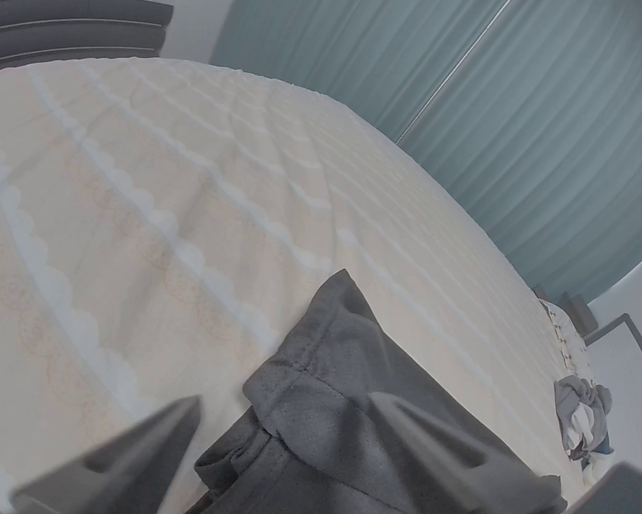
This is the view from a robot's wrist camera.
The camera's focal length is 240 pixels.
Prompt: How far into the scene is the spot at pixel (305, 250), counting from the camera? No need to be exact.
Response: 20 centimetres.

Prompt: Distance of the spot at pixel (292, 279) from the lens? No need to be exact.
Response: 18 centimetres.

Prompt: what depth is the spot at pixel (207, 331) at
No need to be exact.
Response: 12 centimetres.

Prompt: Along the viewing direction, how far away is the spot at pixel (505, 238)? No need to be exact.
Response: 137 centimetres.

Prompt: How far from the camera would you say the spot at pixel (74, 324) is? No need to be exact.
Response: 7 centimetres.

